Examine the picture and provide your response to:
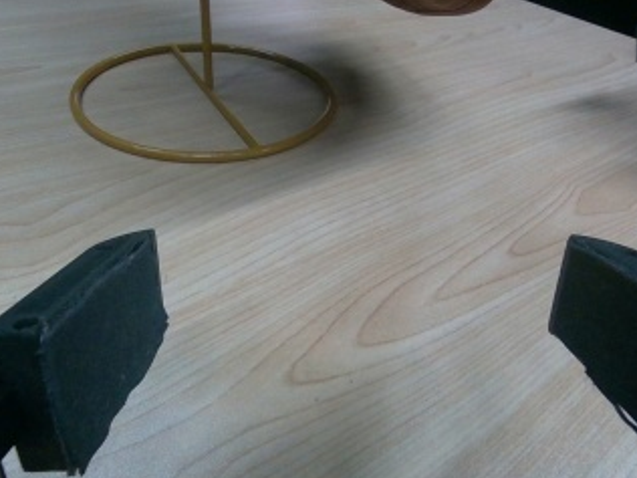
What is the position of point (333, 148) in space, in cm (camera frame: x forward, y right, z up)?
(24.8, 0.9, 5.1)

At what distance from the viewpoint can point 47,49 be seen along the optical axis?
0.31m

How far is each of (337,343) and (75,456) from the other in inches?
3.83

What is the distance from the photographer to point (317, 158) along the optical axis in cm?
24.0

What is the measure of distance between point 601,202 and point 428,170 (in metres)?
0.09

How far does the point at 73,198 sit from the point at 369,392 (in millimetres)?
154

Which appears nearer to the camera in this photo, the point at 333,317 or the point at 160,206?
the point at 333,317

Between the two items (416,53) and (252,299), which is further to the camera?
(416,53)

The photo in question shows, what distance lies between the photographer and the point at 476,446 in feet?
0.43

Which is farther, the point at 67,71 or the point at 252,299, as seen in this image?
the point at 67,71

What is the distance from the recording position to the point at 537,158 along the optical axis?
26.4cm

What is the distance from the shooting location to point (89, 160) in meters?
0.22

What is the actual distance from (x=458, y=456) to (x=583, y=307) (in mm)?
69

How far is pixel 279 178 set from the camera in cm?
22.2

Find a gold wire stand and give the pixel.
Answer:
[204, 99]

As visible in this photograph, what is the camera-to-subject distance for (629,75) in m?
0.39

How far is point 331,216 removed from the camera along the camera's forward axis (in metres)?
0.20

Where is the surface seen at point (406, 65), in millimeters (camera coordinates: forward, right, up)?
(356, 72, 142)
